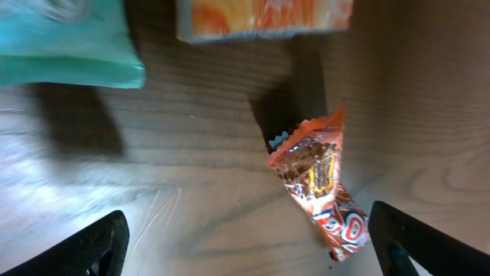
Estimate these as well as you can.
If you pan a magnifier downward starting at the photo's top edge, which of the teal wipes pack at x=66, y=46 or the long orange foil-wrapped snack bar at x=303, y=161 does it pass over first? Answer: the teal wipes pack
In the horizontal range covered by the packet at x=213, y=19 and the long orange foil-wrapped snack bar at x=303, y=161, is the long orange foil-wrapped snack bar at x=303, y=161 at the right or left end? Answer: right
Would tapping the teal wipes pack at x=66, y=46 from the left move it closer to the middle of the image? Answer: yes
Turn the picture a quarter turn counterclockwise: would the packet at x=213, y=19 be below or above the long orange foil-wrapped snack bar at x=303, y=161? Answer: below
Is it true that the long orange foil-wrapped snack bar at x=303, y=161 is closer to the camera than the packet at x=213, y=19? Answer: no
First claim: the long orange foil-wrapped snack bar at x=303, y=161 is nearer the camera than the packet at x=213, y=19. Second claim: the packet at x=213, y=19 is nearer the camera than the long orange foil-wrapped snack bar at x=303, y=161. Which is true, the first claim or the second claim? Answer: the second claim
